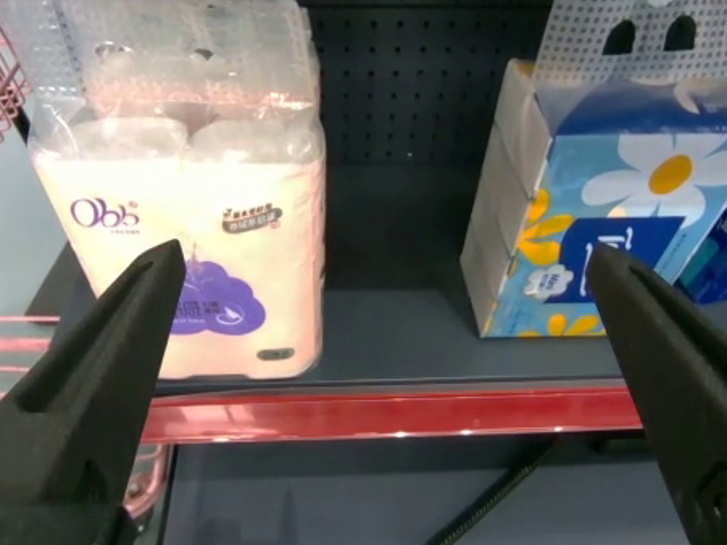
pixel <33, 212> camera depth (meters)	1.208
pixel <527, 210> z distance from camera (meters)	0.323
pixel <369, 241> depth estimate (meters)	0.491
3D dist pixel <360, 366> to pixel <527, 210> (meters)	0.168
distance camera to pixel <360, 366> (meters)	0.400
